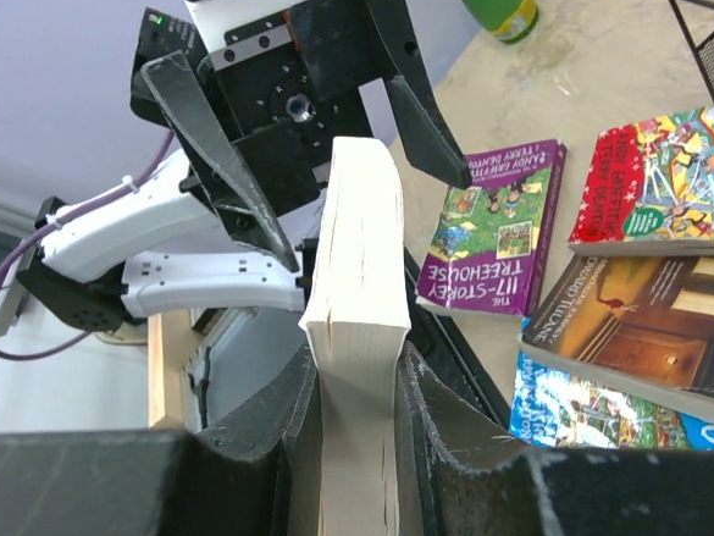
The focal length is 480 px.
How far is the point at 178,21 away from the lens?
305 millimetres

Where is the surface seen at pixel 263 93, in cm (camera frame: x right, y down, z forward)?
(-5.3, -9.8, 27.2)

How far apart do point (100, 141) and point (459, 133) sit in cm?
49.0

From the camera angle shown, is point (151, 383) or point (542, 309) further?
point (151, 383)

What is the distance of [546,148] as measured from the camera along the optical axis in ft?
1.68

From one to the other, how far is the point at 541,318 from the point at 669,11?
0.34 meters

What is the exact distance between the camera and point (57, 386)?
7.254ft

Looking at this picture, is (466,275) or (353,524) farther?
(466,275)

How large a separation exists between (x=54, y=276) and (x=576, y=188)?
524 mm

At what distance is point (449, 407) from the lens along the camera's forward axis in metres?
0.09

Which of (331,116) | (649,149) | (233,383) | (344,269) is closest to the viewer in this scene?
(344,269)

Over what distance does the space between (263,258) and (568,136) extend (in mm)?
364

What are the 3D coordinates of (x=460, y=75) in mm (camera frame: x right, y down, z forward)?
(152, -281, 705)

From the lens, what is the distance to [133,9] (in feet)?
1.88

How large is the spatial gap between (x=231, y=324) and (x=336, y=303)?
868mm

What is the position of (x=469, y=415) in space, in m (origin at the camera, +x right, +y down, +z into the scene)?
(0.019, 0.025, 0.081)

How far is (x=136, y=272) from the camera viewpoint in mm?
515

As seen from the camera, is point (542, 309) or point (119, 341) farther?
point (119, 341)

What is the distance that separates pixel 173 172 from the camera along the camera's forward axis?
0.41 metres

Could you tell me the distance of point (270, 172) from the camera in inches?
11.05

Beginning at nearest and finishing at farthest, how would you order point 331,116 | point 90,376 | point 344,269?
point 344,269 → point 331,116 → point 90,376

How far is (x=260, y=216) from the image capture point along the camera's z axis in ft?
0.74

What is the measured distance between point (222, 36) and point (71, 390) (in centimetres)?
244.7
